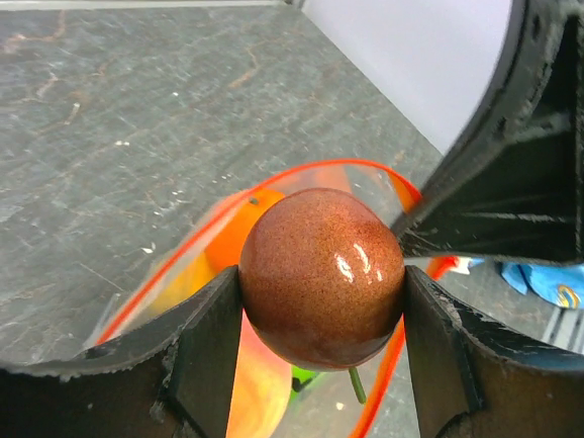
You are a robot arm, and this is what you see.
<question>For my lab report, what is the width of the brown ball at 321,262, in cm?</question>
<answer>5.3 centimeters</answer>
<question>How far from the camera would you say the brown ball at 321,262 is, in cm?</question>
<answer>11.8 centimeters</answer>
